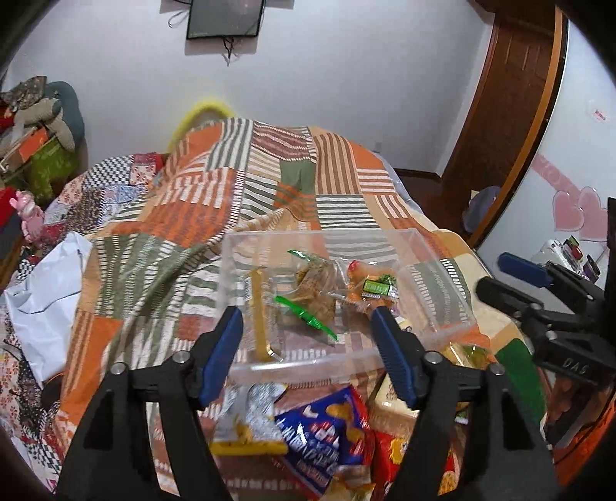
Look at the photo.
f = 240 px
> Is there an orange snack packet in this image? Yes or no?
Yes.
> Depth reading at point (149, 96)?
About 91.0cm.
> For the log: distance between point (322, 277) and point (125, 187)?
About 82.4cm.
